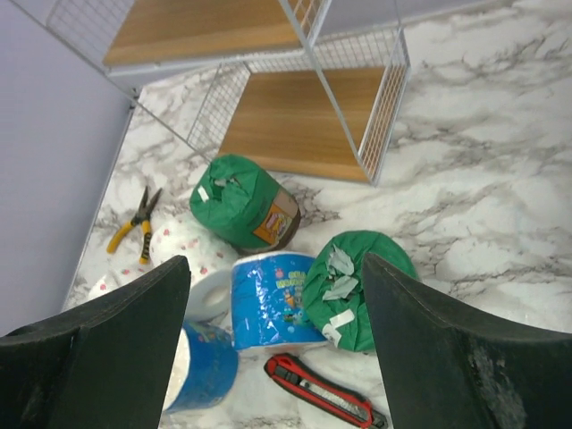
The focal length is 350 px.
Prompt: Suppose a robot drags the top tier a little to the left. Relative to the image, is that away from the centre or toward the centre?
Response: Away from the centre.

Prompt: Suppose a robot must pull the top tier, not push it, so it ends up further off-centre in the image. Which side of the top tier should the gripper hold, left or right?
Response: Left.

